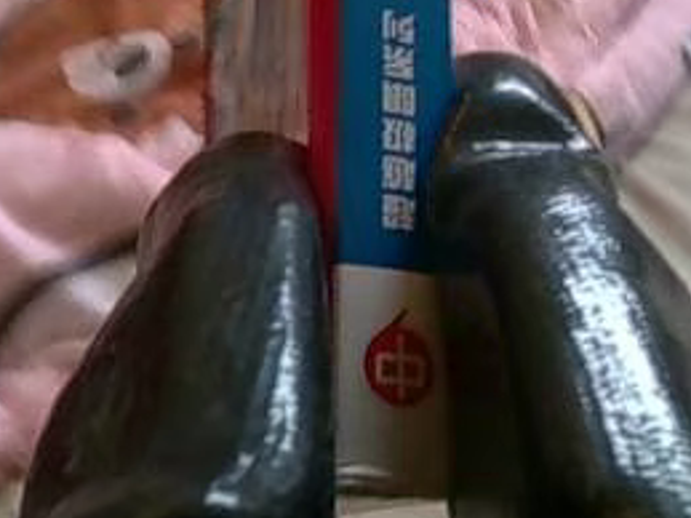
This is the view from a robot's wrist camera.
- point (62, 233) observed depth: 447 millimeters
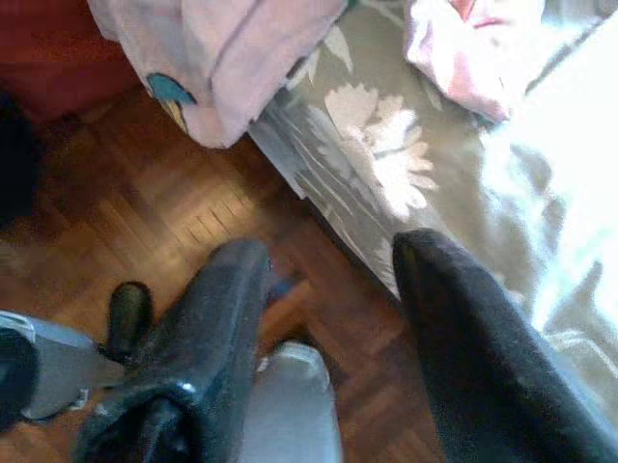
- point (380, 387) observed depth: 688 millimeters
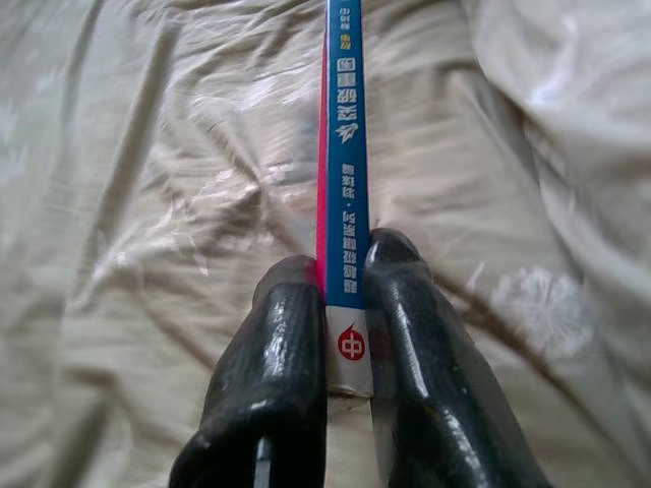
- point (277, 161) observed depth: 383 millimeters
